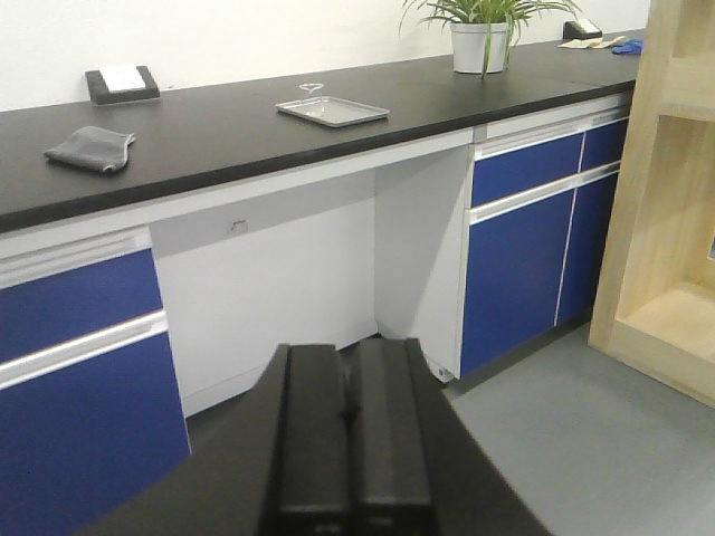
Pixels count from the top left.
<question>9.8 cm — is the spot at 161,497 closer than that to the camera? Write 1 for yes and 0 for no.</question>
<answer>1</answer>
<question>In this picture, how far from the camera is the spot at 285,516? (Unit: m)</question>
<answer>About 0.074 m.</answer>
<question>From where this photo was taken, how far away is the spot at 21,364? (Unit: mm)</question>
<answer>780 mm, roughly.</answer>
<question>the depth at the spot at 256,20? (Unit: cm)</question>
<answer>Roughly 152.2 cm.</answer>
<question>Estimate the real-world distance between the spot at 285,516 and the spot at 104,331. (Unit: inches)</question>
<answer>Approximately 33.2 in.</answer>
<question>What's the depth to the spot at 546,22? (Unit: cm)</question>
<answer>The spot at 546,22 sits about 221.0 cm away.</answer>
